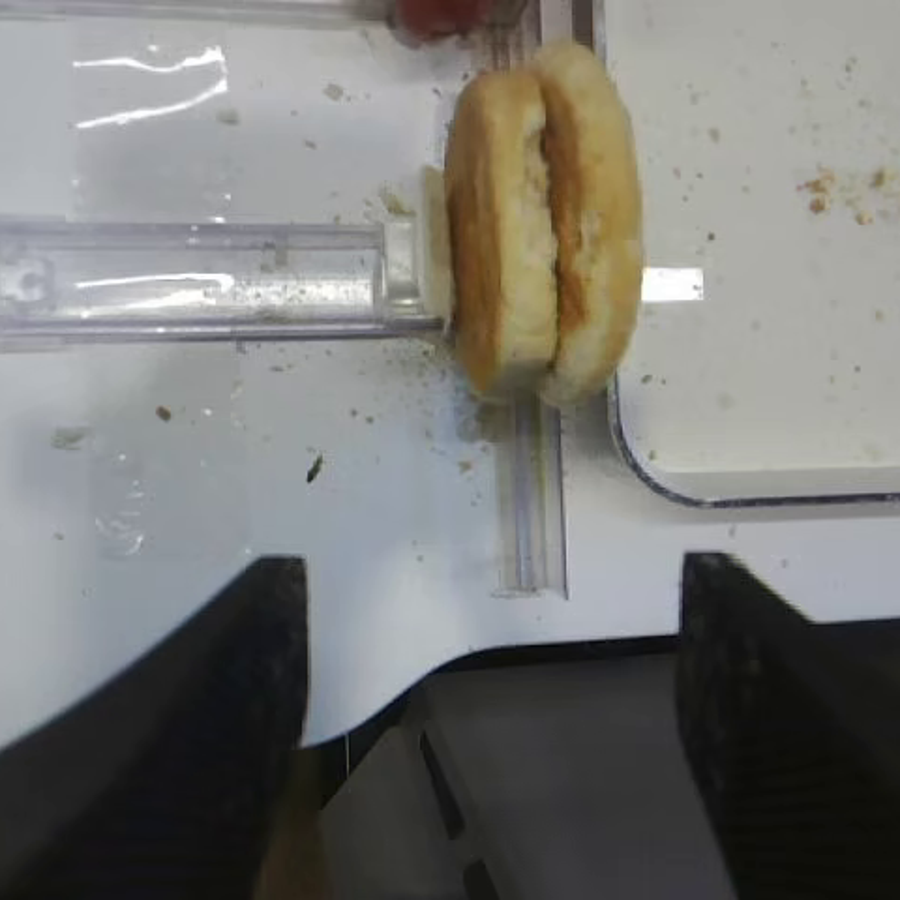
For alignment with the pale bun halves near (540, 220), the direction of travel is right.
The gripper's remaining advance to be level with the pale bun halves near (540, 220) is 0.12 metres.
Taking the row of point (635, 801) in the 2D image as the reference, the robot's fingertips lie above it.
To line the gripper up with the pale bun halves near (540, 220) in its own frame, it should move 0.01 metres right and 0.03 metres up.
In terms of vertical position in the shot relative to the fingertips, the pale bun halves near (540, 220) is further up.
